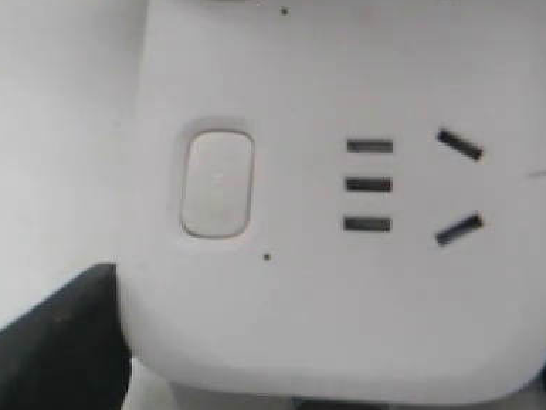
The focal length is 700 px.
To line the gripper up with the strip, it needs to move 0.1 cm to the right.
To reach the end switch, the hand has to go left.
The TCP, moving up or down in the tool frame to center on the end switch, needs to go 2.7 cm up.
